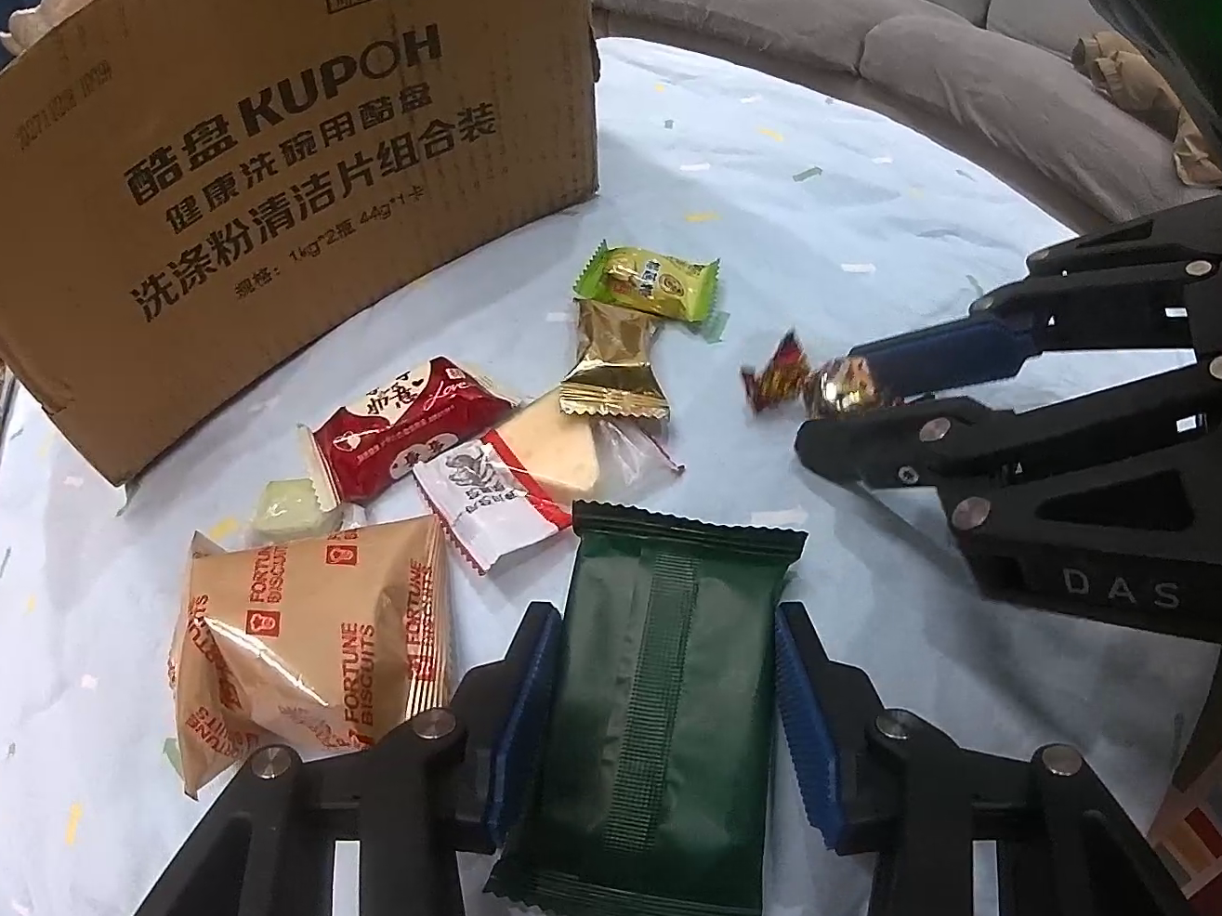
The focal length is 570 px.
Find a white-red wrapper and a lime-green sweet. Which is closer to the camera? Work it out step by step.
White-red wrapper: pixel (505, 492), depth ≈ 13.6 cm
Lime-green sweet: pixel (653, 279), depth ≈ 17.7 cm
Comparison: 13.6 < 17.7
Closer: white-red wrapper
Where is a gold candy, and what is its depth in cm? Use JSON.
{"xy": [616, 362], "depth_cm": 15.1}
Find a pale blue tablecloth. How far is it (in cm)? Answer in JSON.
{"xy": [858, 214], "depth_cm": 22.4}
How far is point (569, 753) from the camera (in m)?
0.10
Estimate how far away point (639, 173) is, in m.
0.24
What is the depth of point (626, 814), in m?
0.10
